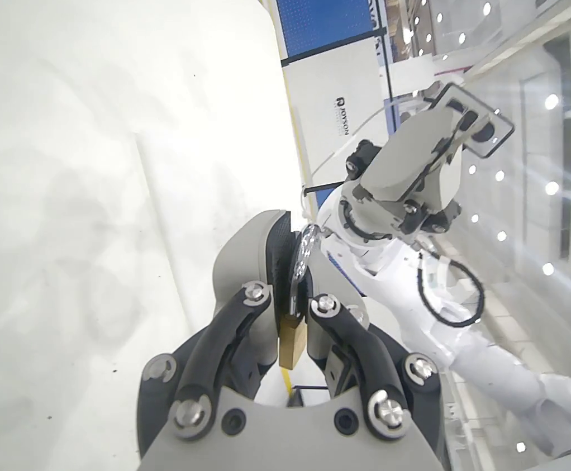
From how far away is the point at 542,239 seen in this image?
19.003 ft

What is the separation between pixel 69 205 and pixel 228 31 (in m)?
0.359

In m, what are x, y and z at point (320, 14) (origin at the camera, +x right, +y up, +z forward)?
(0.336, 2.117, 2.466)

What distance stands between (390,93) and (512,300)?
7071 millimetres

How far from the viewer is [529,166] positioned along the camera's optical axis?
5918 mm

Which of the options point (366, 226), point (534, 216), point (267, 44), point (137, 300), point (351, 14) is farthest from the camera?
point (534, 216)

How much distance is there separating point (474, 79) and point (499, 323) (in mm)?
6774

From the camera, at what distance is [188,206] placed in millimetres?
267

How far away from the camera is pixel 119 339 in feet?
0.620

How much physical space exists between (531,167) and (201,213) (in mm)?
8367

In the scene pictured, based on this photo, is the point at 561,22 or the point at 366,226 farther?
the point at 561,22

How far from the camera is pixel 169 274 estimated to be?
0.788 feet

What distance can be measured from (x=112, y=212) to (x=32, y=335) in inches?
3.49

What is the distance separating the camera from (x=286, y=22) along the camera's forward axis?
2.572 meters

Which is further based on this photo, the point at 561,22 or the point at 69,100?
the point at 561,22

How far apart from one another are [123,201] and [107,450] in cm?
17.1

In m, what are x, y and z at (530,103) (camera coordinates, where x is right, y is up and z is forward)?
(5.761, 3.124, 5.680)

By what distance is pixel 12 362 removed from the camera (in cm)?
12.9

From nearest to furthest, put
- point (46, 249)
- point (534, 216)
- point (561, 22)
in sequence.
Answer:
point (46, 249)
point (561, 22)
point (534, 216)

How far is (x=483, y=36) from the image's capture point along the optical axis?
602.8cm

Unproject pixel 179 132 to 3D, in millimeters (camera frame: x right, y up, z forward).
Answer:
(-105, 102, 265)

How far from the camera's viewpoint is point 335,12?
2.429 meters

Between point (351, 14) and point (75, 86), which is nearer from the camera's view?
point (75, 86)
